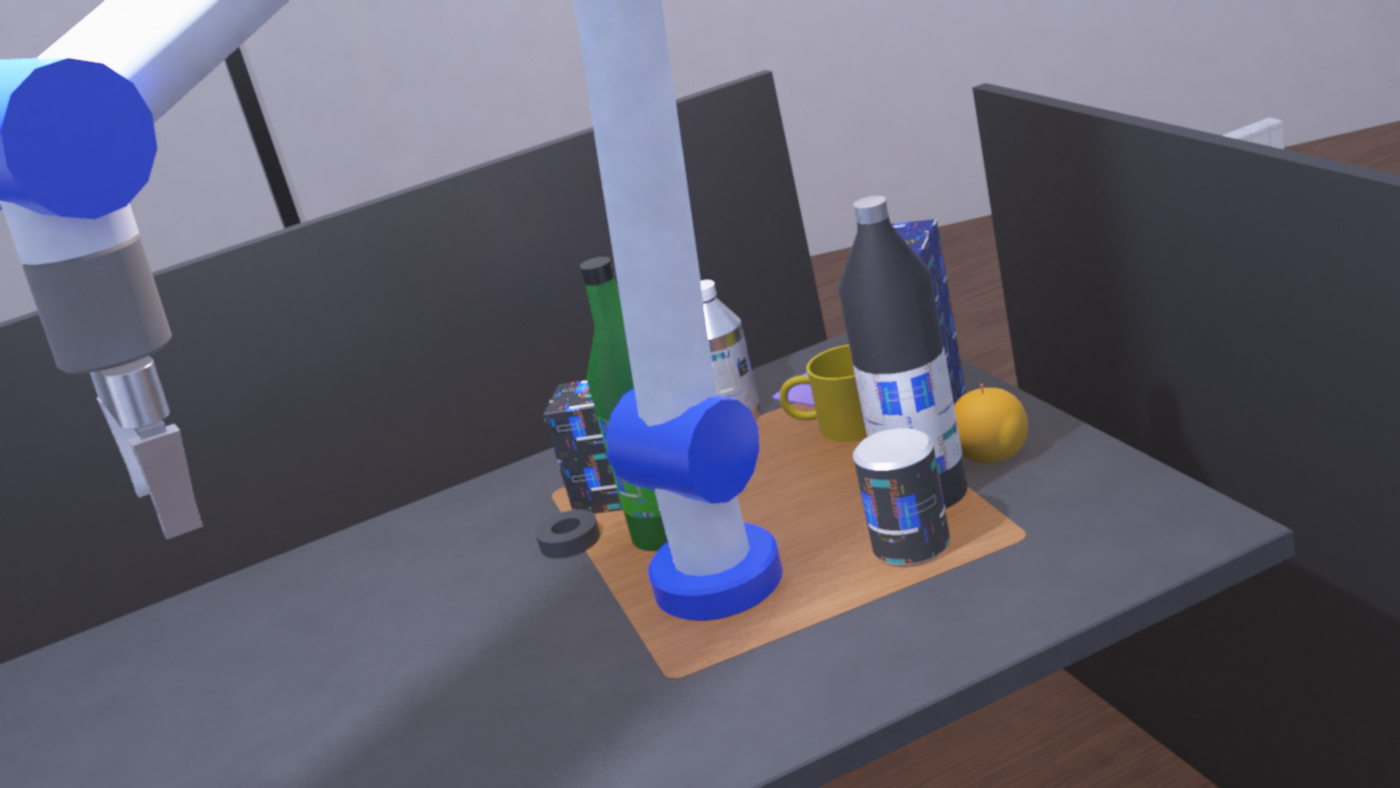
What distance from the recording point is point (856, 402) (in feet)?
5.404

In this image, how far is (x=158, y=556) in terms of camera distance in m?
1.897

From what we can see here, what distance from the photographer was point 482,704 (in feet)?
4.500

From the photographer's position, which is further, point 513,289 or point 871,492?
point 513,289

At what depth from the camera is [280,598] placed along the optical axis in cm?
163.9

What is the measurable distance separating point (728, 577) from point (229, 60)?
2.412 meters

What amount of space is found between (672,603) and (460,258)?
694 mm

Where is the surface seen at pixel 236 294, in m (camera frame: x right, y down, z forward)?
(-0.557, -0.120, 1.838)

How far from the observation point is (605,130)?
1279 mm

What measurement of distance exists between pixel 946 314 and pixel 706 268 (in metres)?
0.510

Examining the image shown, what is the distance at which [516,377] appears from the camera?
2.015 metres

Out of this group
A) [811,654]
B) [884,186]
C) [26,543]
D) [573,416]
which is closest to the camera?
[811,654]

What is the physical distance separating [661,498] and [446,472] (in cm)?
68.6

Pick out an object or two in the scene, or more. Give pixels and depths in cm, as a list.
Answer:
- bottle (899, 342): 141.8 cm

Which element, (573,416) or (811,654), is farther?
(573,416)

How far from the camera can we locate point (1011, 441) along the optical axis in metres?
1.523

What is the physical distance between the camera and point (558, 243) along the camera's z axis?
6.501ft

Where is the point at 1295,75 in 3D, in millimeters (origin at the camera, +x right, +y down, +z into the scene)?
(1549, -829, 3979)
